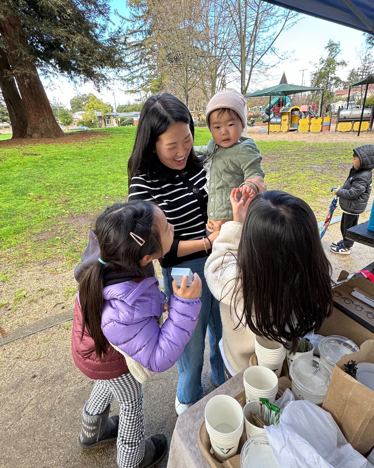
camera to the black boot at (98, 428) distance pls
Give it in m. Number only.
1.314
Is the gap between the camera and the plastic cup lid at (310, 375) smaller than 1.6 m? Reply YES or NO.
YES
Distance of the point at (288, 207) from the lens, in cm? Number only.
84.9
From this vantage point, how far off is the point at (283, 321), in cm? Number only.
87.4
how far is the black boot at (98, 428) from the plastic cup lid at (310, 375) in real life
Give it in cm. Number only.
92.6
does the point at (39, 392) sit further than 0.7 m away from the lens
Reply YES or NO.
YES
